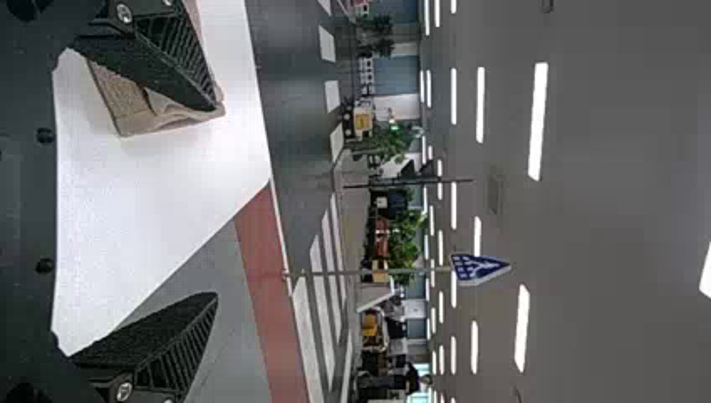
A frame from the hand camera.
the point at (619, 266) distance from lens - 270 cm.
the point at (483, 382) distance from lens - 723 cm.
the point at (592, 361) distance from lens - 315 cm.
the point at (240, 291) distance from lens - 244 cm.
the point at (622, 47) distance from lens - 251 cm.
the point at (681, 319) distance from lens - 214 cm.
